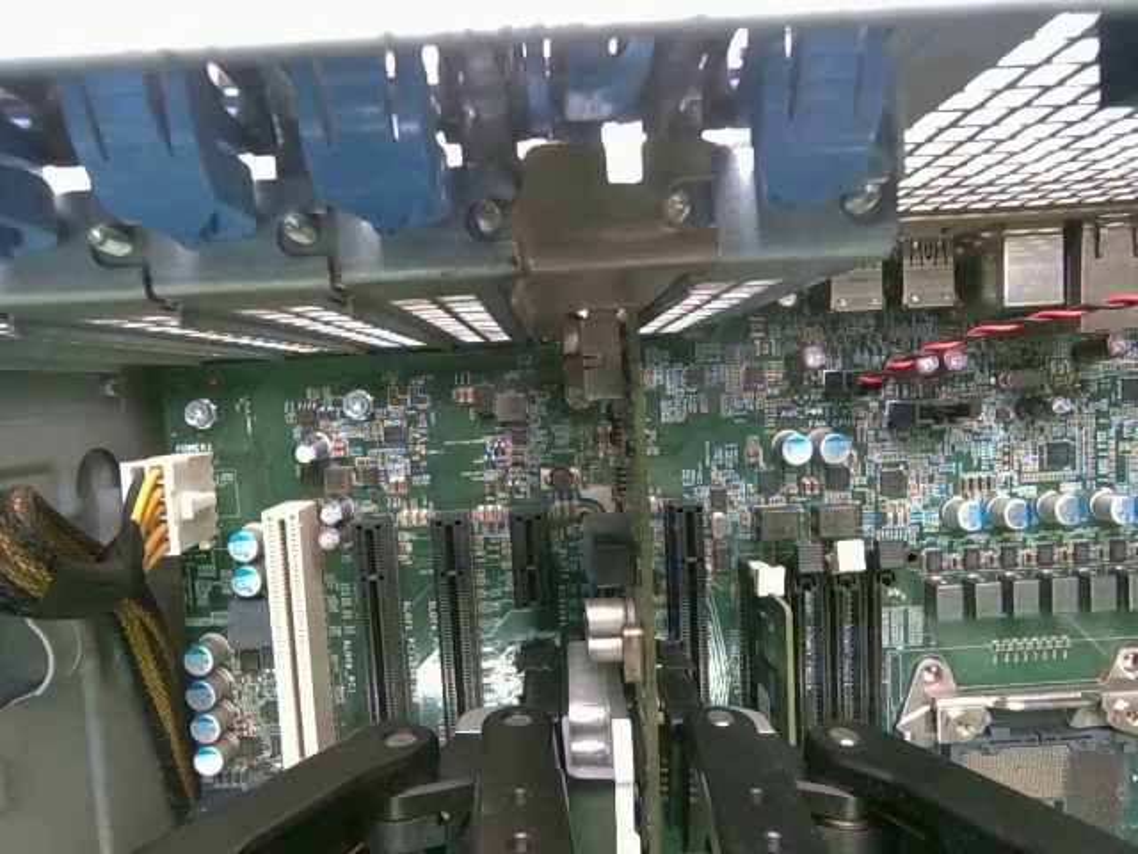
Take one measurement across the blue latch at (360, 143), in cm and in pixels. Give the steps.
Actual size ≈ 1.2 cm
Edge pixels: (306, 155), (435, 127)
Apparent size = √((435 − 306)² + (155 − 127)²) = 132 px
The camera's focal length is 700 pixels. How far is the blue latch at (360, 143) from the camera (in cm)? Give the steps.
Distance = focal length × actual size / apparent size = 700 × 1.2 / 132 = 6.4 cm
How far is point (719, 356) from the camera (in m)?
0.184
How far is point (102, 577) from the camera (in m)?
0.130
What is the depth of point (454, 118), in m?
0.071
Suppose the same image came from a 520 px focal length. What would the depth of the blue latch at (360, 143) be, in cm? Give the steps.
Distance = focal length × actual size / apparent size = 520 × 1.2 / 132 = 4.7 cm
